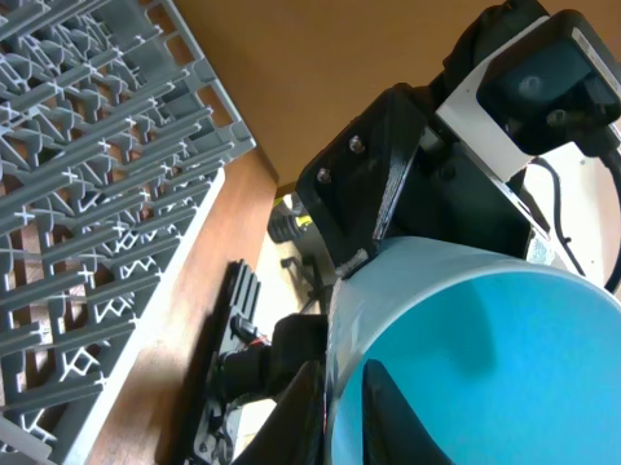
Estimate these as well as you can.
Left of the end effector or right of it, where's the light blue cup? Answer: Right.
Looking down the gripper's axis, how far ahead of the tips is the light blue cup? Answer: Around 3.8 cm.
